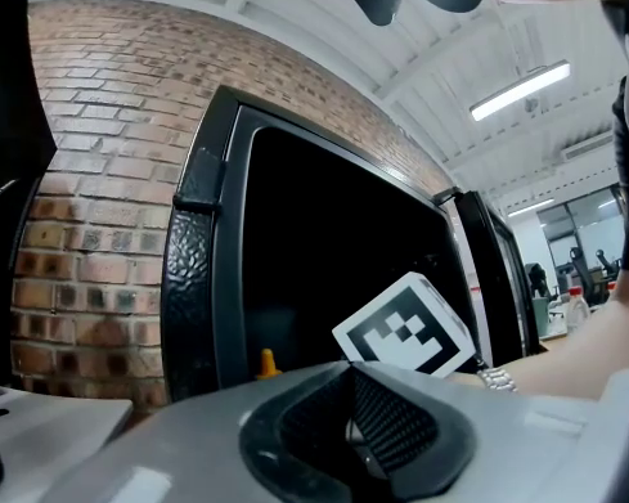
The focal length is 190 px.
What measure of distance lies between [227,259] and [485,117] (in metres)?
3.160

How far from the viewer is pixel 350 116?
1026 millimetres

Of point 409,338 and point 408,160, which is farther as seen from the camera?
point 408,160

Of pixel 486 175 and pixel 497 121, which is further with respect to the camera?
pixel 486 175

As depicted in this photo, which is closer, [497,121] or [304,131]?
[304,131]

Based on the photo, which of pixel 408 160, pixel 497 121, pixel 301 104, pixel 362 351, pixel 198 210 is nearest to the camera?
pixel 198 210

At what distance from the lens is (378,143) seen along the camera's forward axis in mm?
1121

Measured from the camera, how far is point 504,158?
2141mm

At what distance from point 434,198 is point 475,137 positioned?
3019 millimetres

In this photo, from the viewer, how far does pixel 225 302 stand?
0.272ft

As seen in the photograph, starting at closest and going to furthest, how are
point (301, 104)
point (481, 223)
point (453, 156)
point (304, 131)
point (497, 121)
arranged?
1. point (304, 131)
2. point (481, 223)
3. point (301, 104)
4. point (497, 121)
5. point (453, 156)

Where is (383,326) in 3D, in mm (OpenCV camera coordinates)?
(43, 47, 112)

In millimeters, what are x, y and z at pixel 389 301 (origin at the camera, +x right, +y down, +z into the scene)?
(48, 32, 116)

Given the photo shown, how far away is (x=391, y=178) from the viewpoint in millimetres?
209

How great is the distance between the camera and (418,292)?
0.112 meters

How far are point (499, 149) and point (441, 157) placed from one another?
95.0cm

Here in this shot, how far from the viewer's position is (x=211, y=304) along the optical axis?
0.080 meters

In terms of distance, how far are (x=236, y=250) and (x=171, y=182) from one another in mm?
480

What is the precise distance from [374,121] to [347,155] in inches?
54.92

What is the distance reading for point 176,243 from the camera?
0.079 m

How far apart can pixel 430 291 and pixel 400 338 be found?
0.121 ft

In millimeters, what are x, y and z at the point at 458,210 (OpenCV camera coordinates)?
(244, -76, 278)

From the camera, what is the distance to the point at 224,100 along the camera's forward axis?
11.6cm
